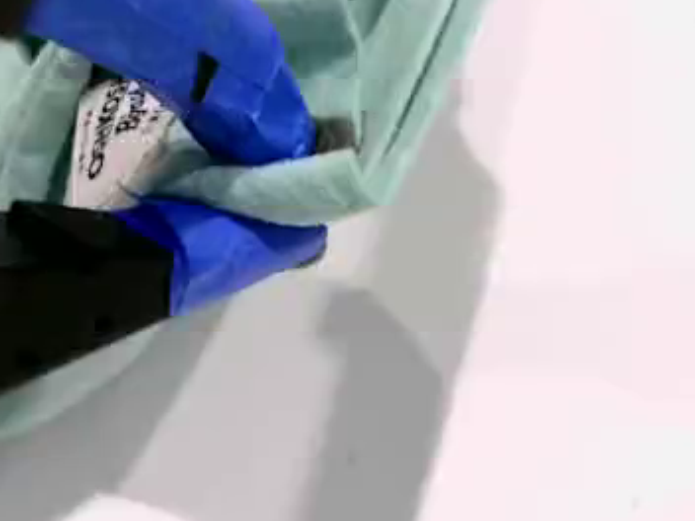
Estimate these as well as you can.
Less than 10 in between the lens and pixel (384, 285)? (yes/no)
yes
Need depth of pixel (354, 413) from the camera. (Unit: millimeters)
I'd estimate 146 mm.
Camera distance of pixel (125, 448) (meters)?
Estimated at 0.158 m.
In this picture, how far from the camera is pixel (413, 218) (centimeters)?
15.5 cm, roughly.
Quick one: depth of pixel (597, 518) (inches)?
Roughly 4.9 in.
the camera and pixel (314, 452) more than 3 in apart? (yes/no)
yes
